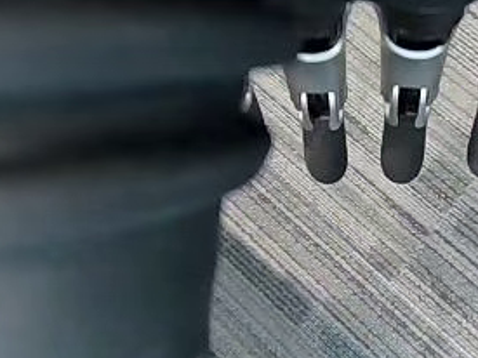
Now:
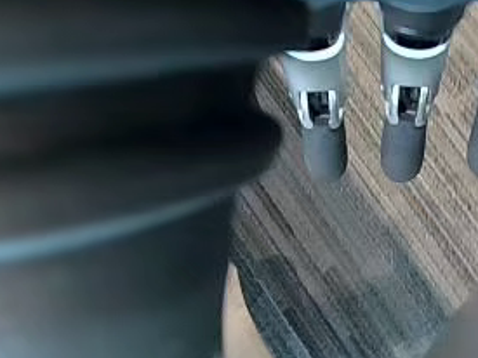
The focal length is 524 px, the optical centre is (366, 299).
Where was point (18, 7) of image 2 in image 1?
on the gripper
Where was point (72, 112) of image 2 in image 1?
on the gripper
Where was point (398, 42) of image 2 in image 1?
on the gripper
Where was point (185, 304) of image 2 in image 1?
on the gripper
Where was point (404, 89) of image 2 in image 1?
on the gripper
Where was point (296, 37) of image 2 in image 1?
on the gripper
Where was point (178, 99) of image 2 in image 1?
on the gripper
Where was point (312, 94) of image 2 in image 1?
on the gripper
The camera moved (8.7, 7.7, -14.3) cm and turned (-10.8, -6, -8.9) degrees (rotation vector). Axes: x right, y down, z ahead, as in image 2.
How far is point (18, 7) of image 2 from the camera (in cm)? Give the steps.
In image 1: it moves with the camera, so can't triangulate
Estimated depth ≈ 4.2 cm
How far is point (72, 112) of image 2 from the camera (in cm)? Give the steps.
In image 1: it moves with the camera, so can't triangulate
Estimated depth ≈ 4.9 cm
